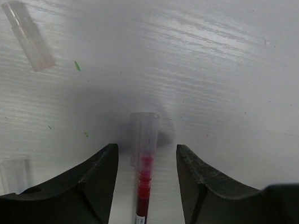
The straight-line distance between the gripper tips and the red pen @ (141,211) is 5.6 cm.
